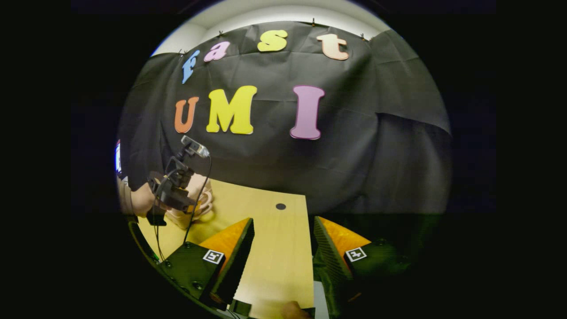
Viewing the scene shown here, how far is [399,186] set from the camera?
648 millimetres

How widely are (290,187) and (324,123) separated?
467 mm

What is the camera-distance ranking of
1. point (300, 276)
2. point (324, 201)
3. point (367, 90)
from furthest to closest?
point (324, 201), point (367, 90), point (300, 276)

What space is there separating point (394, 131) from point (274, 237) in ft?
2.865

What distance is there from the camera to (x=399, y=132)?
583mm

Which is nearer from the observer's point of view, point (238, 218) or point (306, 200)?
point (238, 218)

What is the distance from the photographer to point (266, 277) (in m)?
0.351

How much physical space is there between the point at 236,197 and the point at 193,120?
643 millimetres

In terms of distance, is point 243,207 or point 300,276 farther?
point 243,207

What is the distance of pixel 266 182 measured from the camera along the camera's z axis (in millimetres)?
879

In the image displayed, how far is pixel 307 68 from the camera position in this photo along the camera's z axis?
1.964 ft

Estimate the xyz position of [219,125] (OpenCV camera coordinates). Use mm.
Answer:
(-374, -326, 775)

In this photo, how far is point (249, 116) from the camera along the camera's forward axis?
2.436 ft

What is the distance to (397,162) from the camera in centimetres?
63.7

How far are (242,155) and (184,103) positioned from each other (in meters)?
0.643

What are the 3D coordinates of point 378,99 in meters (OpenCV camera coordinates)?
(0.569, -0.492, 0.622)

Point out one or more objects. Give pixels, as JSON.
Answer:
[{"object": "pale wall", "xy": [283, 17]}]

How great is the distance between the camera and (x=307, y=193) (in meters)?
0.882
